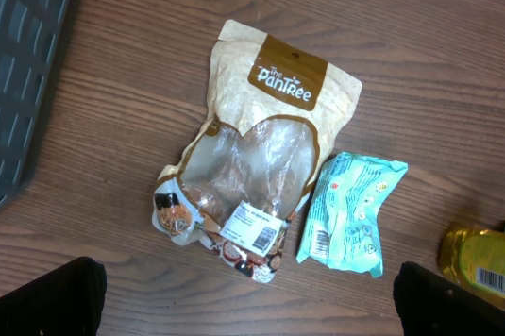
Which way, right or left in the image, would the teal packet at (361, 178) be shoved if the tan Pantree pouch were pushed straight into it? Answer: right
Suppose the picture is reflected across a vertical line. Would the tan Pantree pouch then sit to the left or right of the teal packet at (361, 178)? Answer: right
